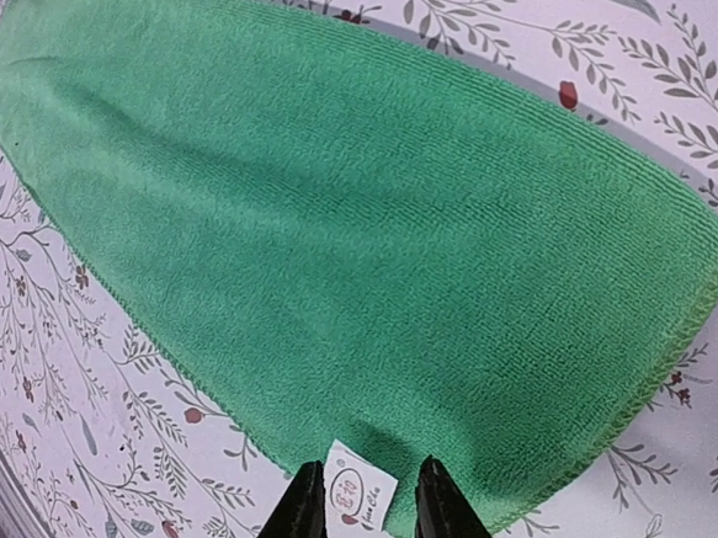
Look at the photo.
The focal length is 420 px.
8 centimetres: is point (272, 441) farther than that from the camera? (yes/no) Yes.
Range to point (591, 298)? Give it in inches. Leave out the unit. 4
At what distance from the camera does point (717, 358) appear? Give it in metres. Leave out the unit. 0.10
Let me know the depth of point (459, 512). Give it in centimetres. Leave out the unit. 7
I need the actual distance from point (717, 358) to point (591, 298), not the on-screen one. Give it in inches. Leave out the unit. 2
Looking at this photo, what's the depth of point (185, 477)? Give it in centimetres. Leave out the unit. 17
